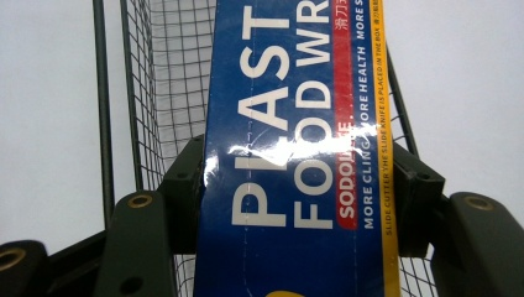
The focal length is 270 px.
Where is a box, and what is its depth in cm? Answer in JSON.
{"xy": [297, 230], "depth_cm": 7.1}
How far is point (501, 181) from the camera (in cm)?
23.1
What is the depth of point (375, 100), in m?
0.079
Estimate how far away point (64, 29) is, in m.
0.242
